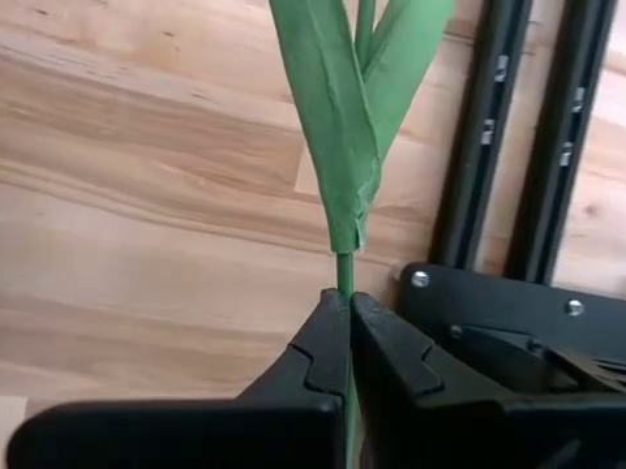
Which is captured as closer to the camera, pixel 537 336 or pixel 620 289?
pixel 537 336

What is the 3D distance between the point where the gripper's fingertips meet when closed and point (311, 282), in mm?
135

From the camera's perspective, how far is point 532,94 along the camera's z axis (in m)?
0.264

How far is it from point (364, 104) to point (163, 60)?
0.154 meters

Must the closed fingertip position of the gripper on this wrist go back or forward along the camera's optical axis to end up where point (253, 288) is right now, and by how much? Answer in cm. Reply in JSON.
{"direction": "forward", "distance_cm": 12.7}

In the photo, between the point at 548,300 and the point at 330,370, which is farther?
the point at 548,300

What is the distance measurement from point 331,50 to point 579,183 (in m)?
0.250

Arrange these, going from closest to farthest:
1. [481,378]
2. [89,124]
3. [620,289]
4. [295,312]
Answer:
[481,378] → [89,124] → [295,312] → [620,289]

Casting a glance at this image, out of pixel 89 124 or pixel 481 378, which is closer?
pixel 481 378

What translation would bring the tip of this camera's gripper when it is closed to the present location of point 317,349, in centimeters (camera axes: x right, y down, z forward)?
(-1.0, 0.1, -3.7)

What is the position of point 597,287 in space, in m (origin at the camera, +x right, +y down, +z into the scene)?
(0.197, 0.037, 0.288)

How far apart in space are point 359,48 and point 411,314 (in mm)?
162

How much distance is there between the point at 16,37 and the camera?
198 mm

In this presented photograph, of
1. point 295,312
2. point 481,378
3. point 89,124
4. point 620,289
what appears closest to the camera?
point 481,378

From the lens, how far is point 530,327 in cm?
24.9

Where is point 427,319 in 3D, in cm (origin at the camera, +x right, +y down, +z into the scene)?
(6.3, 4.7, 23.2)

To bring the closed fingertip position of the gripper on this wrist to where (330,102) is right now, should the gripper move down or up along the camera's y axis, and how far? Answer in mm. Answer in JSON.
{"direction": "up", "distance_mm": 50}

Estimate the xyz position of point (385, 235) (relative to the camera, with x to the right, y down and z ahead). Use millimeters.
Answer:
(43, 0, 250)

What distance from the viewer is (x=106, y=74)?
8.20 inches

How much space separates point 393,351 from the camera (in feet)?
0.236

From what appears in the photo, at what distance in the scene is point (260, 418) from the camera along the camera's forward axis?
0.035m

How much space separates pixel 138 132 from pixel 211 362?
5.08 inches

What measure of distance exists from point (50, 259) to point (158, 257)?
52mm

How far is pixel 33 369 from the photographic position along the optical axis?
213mm

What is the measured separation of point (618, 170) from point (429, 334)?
0.601 feet

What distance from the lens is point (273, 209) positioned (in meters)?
0.234

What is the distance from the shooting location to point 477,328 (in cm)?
24.0
